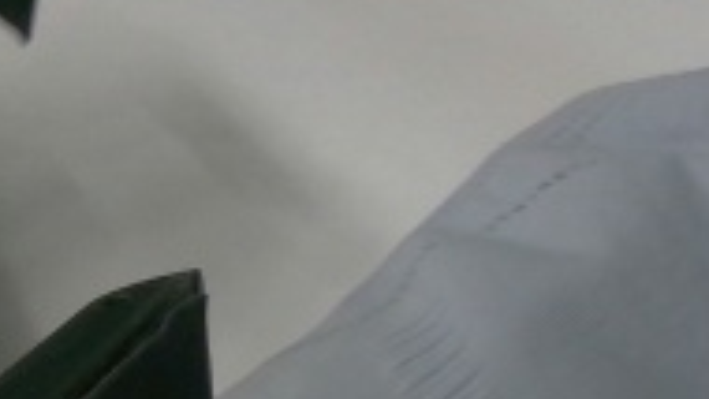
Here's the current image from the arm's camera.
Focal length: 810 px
Operator: Straight-line distance, the cloth at pixel (639, 367) to the point at (509, 348)?
Robot: 24 millimeters
Operator: Estimate the distance between the camera and the point at (669, 192).
Robot: 171 millimeters
Operator: Quick one: depth of the cloth at pixel (639, 367)?
Robot: 141 millimeters
Operator: Judge whether the point at (345, 188) lies more than 600 millimeters away from the camera. (yes/no)
Robot: No
Operator: i need the depth for the point at (643, 128)
Robot: 195 millimeters
Operator: Compute the depth of the point at (408, 72) in camera coordinates.
Robot: 321 millimeters
Operator: Depth reading at the point at (509, 348)?
Robot: 144 millimeters
